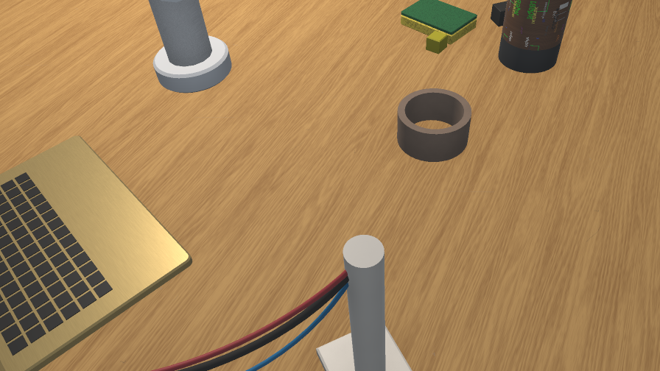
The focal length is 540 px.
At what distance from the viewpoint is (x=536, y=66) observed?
0.818 metres

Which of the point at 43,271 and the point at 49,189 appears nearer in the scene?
the point at 43,271

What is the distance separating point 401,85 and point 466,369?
0.456 metres

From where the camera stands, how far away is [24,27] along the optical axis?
3.457ft

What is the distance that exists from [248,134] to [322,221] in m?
0.201

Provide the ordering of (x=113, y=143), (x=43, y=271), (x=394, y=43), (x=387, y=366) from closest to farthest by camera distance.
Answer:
(x=387, y=366), (x=43, y=271), (x=113, y=143), (x=394, y=43)

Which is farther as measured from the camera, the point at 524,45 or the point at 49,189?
the point at 524,45

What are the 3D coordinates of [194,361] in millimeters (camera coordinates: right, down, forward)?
(-92, 120, 370)

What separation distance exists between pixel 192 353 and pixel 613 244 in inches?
18.35

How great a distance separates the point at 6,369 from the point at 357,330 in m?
0.367

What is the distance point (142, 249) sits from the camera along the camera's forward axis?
2.074 ft

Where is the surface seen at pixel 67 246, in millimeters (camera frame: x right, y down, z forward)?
(-310, 73, 643)

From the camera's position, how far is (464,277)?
0.586 meters

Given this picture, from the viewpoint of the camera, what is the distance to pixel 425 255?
60.9 centimetres

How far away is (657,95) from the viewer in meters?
0.768

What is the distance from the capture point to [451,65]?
85.6 cm

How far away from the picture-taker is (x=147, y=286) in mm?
595
